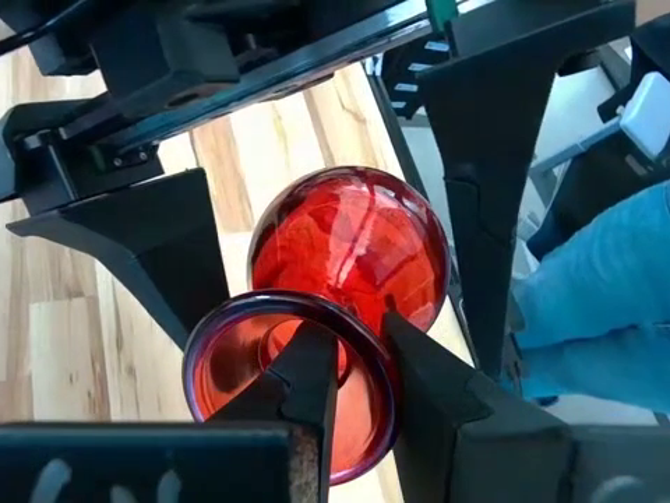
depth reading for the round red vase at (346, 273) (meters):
0.119
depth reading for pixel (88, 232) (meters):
0.122
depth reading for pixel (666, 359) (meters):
0.779
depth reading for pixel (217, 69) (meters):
0.092
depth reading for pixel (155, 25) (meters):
0.084
